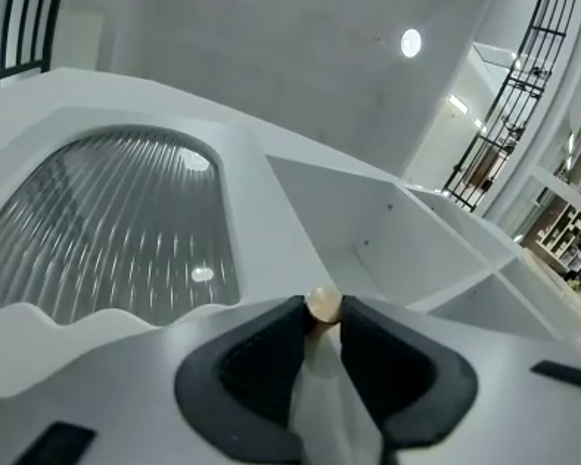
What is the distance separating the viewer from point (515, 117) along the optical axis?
10.066 ft

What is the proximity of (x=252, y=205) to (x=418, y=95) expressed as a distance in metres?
6.000

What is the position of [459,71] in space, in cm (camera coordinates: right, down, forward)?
(399.0, -371.6, 352.2)

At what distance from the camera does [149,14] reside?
7.619ft

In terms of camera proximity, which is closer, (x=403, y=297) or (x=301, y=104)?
(x=403, y=297)

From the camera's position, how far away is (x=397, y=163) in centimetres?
536.4

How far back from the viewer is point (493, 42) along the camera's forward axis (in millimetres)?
2516

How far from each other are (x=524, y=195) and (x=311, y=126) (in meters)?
4.799

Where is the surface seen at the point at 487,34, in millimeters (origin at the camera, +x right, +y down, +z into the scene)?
(4308, -4223, 2562)

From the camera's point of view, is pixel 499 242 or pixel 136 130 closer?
pixel 136 130

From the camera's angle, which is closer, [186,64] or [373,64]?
[186,64]

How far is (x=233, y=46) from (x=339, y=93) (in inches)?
97.71

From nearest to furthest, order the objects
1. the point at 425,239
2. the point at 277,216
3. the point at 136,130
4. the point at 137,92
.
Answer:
1. the point at 277,216
2. the point at 136,130
3. the point at 425,239
4. the point at 137,92

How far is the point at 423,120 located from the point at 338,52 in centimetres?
268.7

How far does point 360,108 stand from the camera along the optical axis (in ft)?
15.274

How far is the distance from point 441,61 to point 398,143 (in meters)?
2.345

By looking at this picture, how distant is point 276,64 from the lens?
3576mm

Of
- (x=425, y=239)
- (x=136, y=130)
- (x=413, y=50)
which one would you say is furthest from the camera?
(x=413, y=50)

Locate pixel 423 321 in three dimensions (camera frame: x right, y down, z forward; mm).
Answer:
(49, 36, 75)

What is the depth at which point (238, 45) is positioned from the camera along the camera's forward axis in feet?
10.359

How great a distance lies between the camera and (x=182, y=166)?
0.197 m

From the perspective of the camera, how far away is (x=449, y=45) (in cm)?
319.6

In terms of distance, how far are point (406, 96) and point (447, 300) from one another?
5.899m
